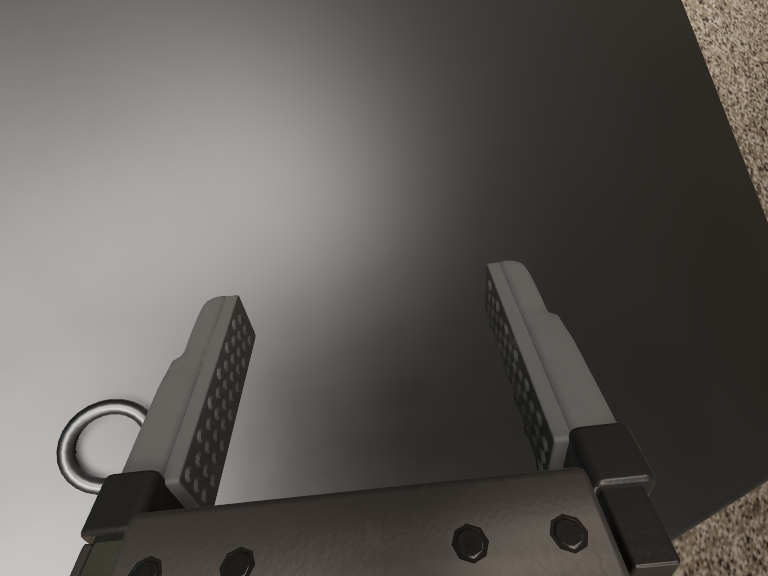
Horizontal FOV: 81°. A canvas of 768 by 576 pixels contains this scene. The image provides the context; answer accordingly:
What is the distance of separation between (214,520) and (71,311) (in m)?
0.188

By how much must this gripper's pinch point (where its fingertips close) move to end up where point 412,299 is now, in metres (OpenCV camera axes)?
(0.022, 0.003, 0.133)

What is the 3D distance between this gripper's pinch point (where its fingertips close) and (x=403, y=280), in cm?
13.5

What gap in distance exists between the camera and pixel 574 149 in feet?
1.066

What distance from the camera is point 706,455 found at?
310 millimetres

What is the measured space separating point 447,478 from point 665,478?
157 millimetres

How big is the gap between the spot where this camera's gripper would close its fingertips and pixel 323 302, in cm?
12.0

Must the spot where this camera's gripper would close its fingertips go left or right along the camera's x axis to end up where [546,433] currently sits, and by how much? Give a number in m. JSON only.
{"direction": "right", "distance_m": 0.036}

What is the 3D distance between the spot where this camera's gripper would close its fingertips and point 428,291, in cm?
14.1

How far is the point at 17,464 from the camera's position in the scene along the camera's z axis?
0.192m

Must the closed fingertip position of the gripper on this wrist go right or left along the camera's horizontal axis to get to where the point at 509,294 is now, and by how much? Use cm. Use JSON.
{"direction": "right", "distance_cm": 3.7}

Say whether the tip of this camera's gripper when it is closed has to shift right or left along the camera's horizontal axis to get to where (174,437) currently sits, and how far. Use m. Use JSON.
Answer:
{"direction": "left", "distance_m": 0.037}

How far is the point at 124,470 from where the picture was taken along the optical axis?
0.086m

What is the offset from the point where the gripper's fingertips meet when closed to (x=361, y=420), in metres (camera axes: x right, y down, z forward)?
(-0.007, 0.067, 0.111)

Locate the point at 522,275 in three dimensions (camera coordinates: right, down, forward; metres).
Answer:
(0.036, -0.003, 0.117)

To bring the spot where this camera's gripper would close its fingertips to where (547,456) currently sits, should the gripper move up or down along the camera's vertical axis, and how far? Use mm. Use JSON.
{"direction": "down", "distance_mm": 29}

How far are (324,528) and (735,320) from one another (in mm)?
393

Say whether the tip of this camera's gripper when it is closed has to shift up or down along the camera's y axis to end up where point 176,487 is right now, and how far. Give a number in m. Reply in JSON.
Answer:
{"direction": "down", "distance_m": 0.034}

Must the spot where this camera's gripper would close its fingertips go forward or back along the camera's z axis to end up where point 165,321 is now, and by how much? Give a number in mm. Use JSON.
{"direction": "forward", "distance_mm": 90}

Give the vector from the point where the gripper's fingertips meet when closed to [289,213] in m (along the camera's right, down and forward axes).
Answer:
(-0.047, -0.045, 0.120)
